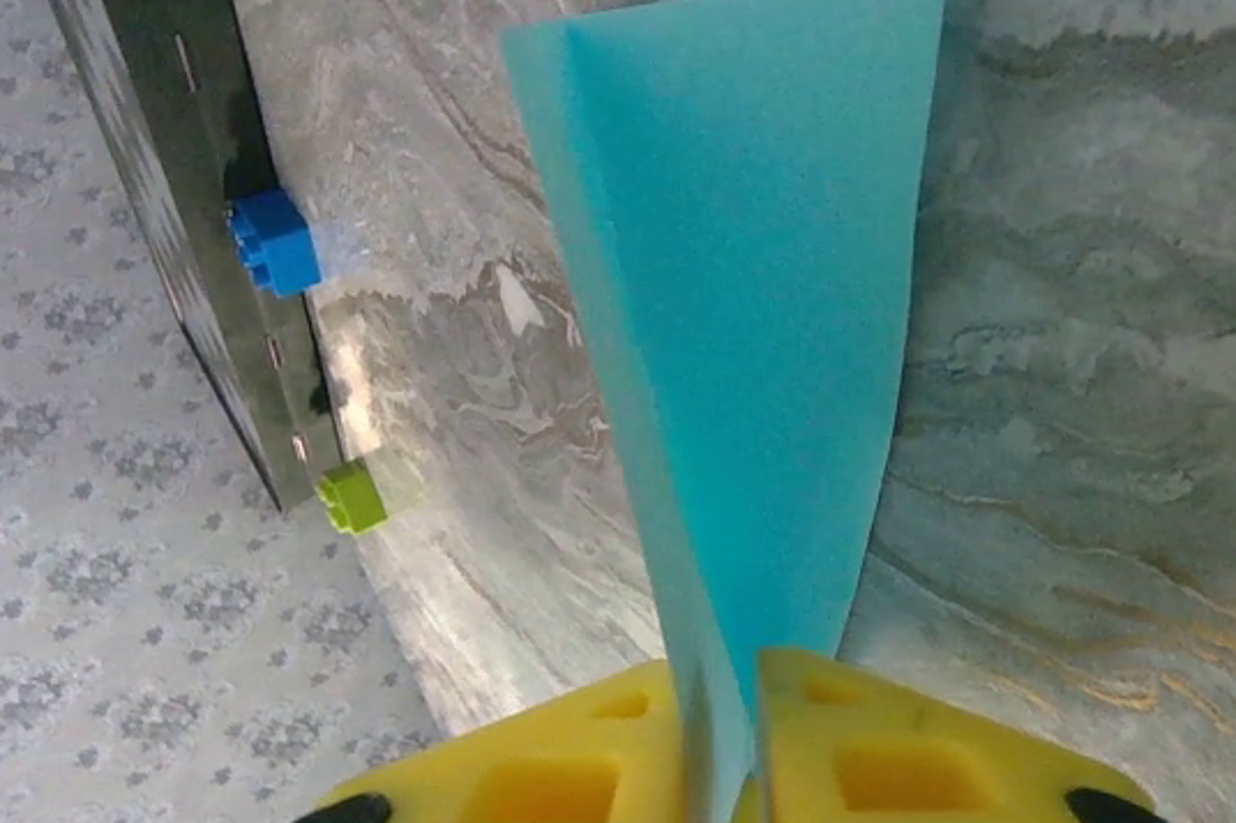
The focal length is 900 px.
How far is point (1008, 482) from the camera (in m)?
0.109
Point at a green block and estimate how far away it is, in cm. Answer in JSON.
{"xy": [349, 492], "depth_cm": 48.2}
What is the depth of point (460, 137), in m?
0.204
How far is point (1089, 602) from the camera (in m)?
0.106
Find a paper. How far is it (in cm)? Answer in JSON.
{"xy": [727, 146], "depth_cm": 10.2}
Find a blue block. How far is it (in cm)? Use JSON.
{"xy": [270, 233], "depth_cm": 36.5}
